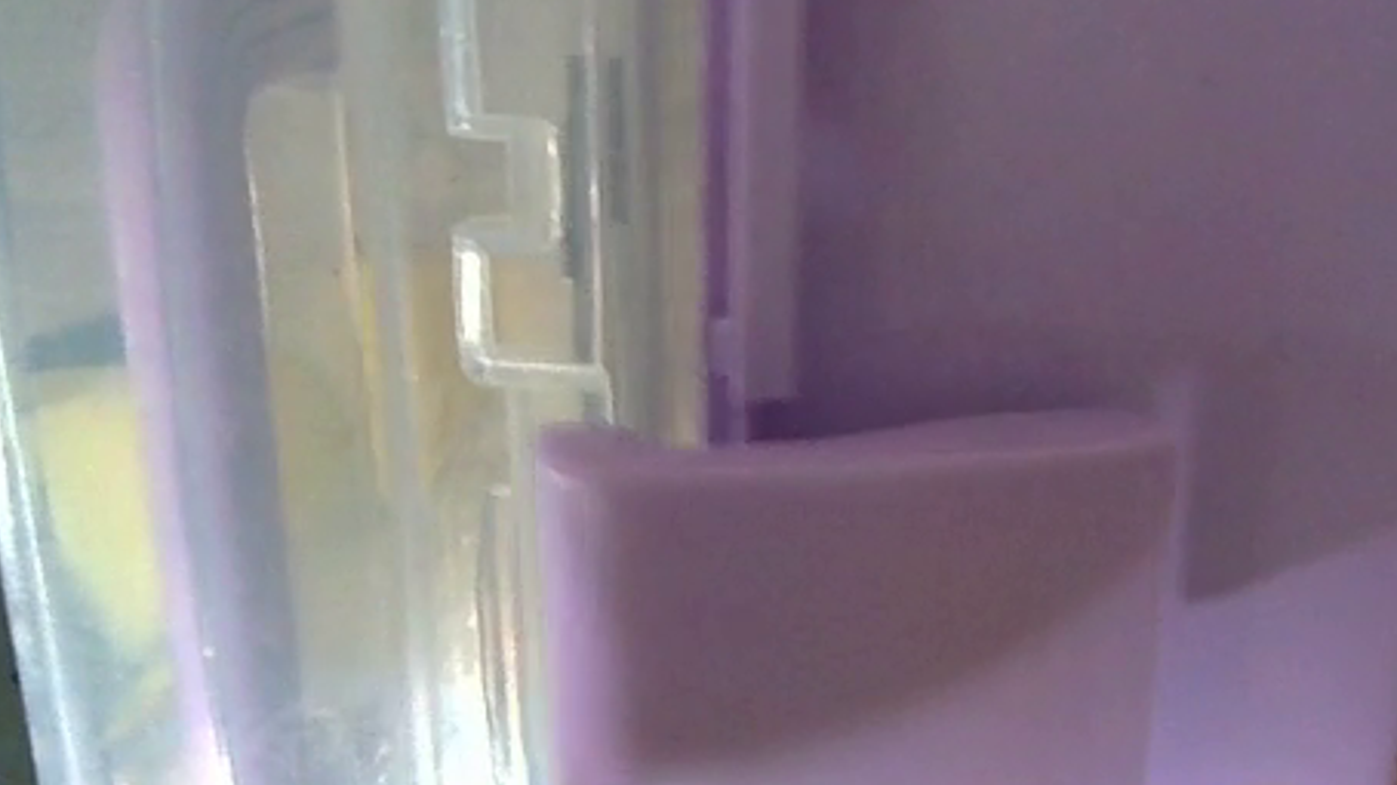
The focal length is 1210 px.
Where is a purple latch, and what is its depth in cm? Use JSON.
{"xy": [856, 712], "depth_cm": 8.6}
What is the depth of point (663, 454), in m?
0.08
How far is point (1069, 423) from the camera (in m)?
0.09
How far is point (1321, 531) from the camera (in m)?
0.11
